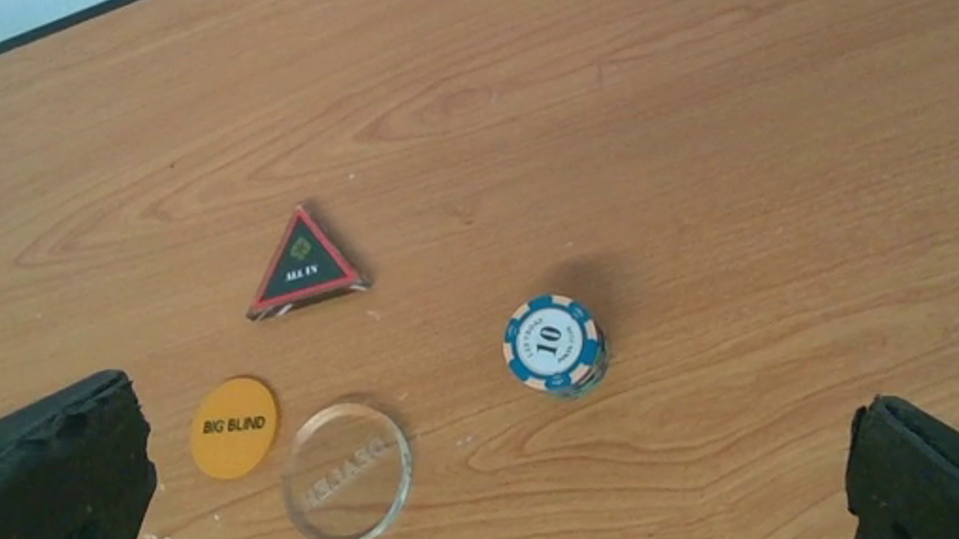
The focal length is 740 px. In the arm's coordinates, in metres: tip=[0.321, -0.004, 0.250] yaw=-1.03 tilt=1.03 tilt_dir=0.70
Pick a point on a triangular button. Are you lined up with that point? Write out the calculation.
Triangular button: pixel (309, 266)
Going straight down, the gripper lands at: (667, 535)
Error right in the picture ≈ -0.170 m
Error up in the picture ≈ 0.131 m
Picture right, in the arm's axes = (cos(yaw), sin(yaw)) = (cos(-1.03), sin(-1.03)) = (0.515, -0.857)
Picture up, in the arm's axes = (-sin(yaw), cos(yaw)) = (0.857, 0.515)
Move = error right × picture right + error up × picture up = -0.170 × (0.515, -0.857) + 0.131 × (0.857, 0.515) = (0.025, 0.213) m
New position = tip + move = (0.321, -0.004) + (0.025, 0.213) = (0.346, 0.209) m
Distance to move = √(0.025² + 0.213²) = 0.214 m
Lined up (within 0.02 m)? 0.214 ≥ 0.02, so no
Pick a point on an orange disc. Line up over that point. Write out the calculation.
Orange disc: pixel (234, 430)
Going straight down, the gripper lands at: (667, 535)
Error right in the picture ≈ -0.207 m
Error up in the picture ≈ 0.051 m
Picture right, in the arm's axes = (cos(yaw), sin(yaw)) = (cos(-1.03), sin(-1.03)) = (0.515, -0.857)
Picture up, in the arm's axes = (-sin(yaw), cos(yaw)) = (0.857, 0.515)
Move = error right × picture right + error up × picture up = -0.207 × (0.515, -0.857) + 0.051 × (0.857, 0.515) = (-0.063, 0.204) m
New position = tip + move = (0.321, -0.004) + (-0.063, 0.204) = (0.258, 0.200) m
Distance to move = √((-0.063)² + 0.204²) = 0.214 m
Already lined up (within 0.02 m)? 0.214 ≥ 0.02, so no
